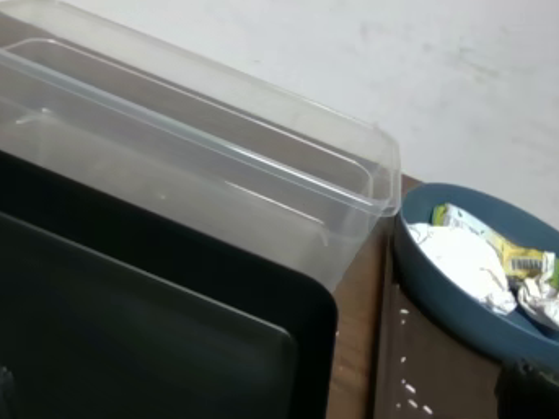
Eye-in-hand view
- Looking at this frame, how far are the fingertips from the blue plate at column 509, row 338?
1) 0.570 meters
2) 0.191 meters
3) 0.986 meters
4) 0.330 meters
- 4) 0.330 meters
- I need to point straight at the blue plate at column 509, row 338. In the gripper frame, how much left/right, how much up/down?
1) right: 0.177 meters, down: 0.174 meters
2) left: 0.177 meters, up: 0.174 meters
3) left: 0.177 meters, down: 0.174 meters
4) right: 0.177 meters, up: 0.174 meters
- 1) right: 0.177 meters, down: 0.174 meters
